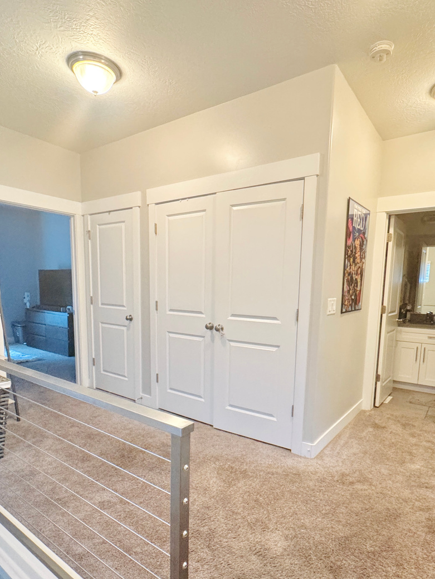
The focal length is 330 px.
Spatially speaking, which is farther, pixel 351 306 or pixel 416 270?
pixel 416 270

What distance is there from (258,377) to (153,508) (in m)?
1.17

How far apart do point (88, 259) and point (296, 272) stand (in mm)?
2530

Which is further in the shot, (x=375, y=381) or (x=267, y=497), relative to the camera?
(x=375, y=381)

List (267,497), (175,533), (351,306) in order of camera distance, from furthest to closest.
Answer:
1. (351,306)
2. (267,497)
3. (175,533)

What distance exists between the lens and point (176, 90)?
266cm

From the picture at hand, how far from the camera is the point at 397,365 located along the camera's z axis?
13.1ft

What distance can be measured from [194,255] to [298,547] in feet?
7.26

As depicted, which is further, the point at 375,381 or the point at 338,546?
the point at 375,381

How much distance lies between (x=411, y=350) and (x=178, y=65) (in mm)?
3732

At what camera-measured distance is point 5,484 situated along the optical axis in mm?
1963

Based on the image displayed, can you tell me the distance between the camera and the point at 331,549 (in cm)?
140

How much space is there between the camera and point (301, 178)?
2.34 metres

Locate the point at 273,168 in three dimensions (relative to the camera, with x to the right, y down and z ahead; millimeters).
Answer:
(404, -822, 2462)

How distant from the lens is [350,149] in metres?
2.54

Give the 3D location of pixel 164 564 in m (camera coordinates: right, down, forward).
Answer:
(-0.23, 1.22, 1.33)

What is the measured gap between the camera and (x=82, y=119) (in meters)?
3.19

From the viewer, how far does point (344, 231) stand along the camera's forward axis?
8.39ft

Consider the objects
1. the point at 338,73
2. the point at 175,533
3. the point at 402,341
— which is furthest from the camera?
the point at 402,341

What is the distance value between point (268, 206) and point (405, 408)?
261cm

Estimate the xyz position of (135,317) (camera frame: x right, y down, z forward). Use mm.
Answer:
(-824, 312, 3434)

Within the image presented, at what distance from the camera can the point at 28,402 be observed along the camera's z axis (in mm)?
3322

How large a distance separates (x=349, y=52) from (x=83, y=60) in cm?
163
